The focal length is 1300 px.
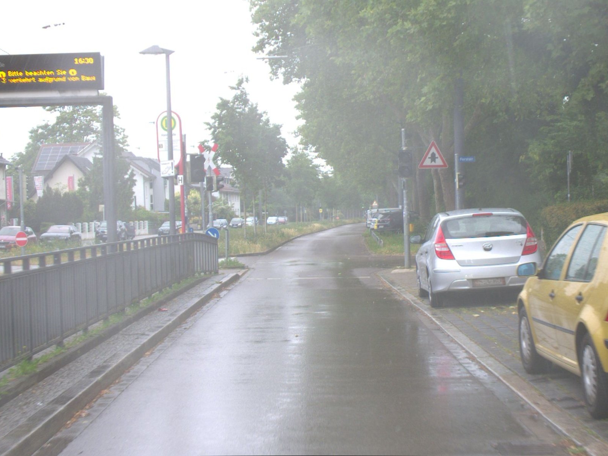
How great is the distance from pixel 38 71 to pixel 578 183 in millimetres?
36185

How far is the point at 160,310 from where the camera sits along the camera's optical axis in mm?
18629

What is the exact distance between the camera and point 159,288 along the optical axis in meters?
19.4

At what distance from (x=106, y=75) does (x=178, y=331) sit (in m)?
3.37

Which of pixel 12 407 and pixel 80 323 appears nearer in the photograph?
pixel 12 407

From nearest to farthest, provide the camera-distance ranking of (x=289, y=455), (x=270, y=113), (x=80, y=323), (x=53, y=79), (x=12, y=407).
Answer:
1. (x=289, y=455)
2. (x=12, y=407)
3. (x=80, y=323)
4. (x=53, y=79)
5. (x=270, y=113)

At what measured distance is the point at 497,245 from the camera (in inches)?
762

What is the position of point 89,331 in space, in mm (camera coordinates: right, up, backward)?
(-2223, -1073, -13529)

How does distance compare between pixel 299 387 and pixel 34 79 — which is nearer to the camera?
pixel 299 387

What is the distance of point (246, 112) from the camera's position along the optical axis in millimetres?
55397

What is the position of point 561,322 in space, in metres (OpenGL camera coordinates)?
(1.90, -0.69, -9.62)

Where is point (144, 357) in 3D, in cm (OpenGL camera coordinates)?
(-163, -132, -1331)

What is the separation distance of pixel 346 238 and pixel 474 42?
10.8 meters

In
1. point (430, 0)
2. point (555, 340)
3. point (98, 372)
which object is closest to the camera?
point (555, 340)

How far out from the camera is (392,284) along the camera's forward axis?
2897cm

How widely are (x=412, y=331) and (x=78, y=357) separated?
75.1 ft

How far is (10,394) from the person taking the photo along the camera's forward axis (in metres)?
9.86

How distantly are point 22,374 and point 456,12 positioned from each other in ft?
52.6

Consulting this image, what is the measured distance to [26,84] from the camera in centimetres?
1667

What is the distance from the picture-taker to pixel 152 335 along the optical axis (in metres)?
15.5

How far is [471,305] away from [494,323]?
230 centimetres

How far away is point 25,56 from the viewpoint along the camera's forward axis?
54.3 feet

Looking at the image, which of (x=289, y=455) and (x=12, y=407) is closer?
(x=289, y=455)
